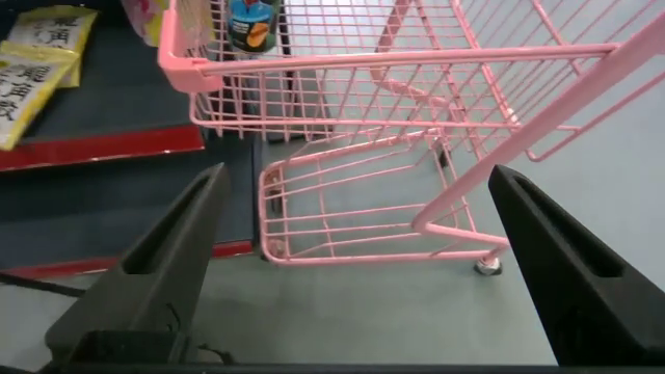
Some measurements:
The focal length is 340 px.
Relative to the camera, the spot at (627, 132) sits at a depth of 120.3cm.
The distance from the camera to the spot at (120, 185) is 92.7cm.
Comparing the spot at (588, 184) and the spot at (43, 217), the smaller distance from the camera belongs to the spot at (43, 217).
From the viewpoint of this photo, the spot at (594, 185) is 110.7cm away.
Measured from the camera, the spot at (174, 60) is 27.7cm away.
The camera depth at the spot at (353, 202) is 102.7cm.
A straight line from the spot at (43, 217) to the spot at (120, 185) would be 19.3cm long.
